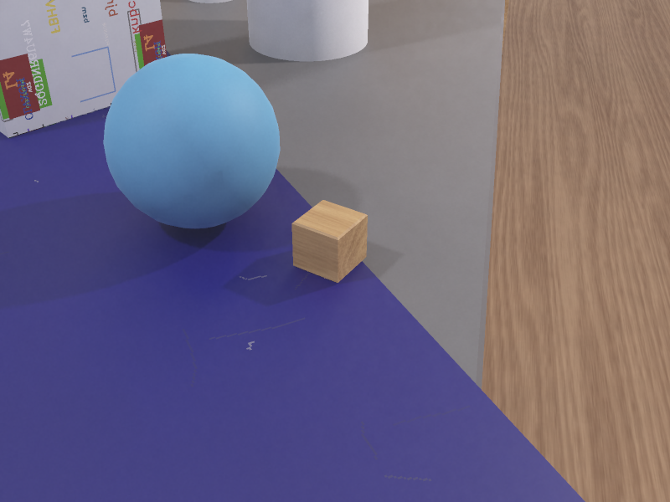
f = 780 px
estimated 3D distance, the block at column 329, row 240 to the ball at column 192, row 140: 5.9 cm.
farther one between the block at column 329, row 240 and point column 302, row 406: The block at column 329, row 240.
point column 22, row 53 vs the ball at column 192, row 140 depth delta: 9.6 cm.
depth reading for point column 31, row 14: 36.1 cm.
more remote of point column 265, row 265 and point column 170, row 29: Point column 170, row 29.
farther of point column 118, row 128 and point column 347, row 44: Point column 347, row 44.
